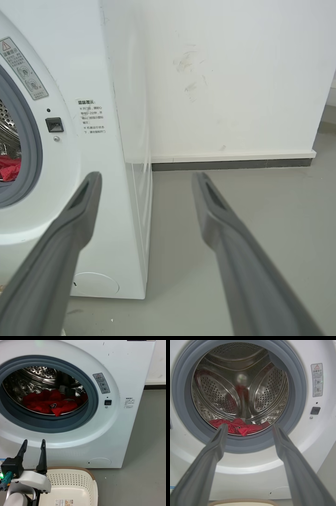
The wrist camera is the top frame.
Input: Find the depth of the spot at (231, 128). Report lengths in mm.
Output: 978 mm
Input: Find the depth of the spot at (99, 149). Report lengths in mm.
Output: 329 mm
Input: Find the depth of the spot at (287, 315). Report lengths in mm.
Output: 57 mm
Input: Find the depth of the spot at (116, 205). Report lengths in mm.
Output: 391 mm
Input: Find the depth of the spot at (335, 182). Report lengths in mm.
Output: 981 mm
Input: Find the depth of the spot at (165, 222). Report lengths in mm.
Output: 826 mm
